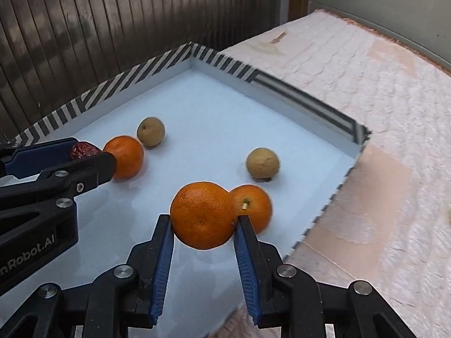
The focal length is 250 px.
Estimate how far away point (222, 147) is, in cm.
21.3
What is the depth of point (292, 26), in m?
0.419
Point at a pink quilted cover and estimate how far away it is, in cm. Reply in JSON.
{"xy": [403, 130], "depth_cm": 21.9}
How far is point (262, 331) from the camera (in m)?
0.119
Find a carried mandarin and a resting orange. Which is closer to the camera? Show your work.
Carried mandarin: at (203, 214), depth ~ 10.8 cm
Resting orange: at (257, 204), depth ~ 14.3 cm
Compare the depths: 10.8 < 14.3
Closer to the camera: carried mandarin
